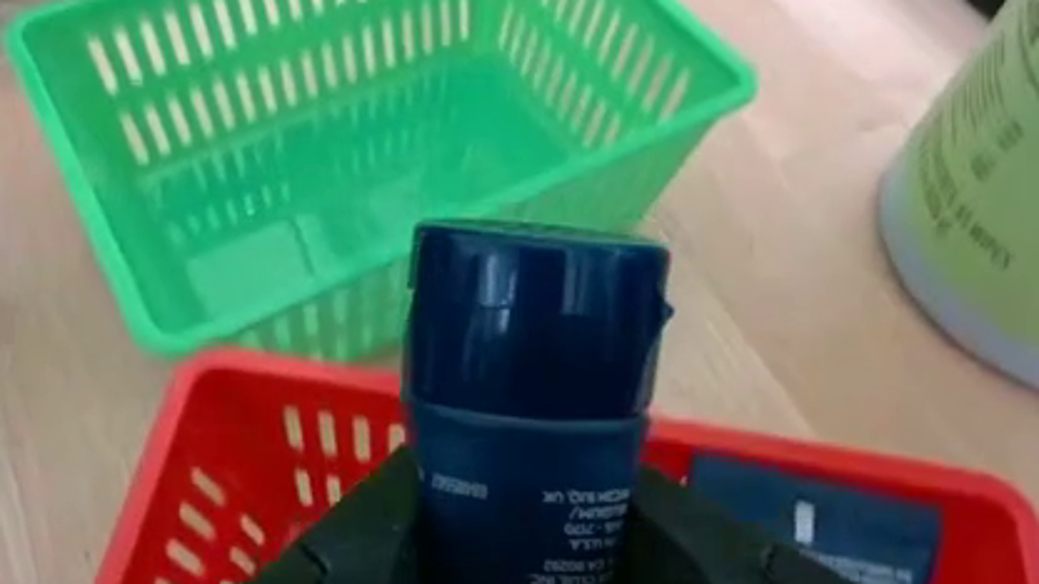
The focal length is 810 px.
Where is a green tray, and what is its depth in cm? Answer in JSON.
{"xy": [410, 61], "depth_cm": 25.3}
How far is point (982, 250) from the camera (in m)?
0.197
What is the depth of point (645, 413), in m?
0.084
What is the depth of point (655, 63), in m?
0.202
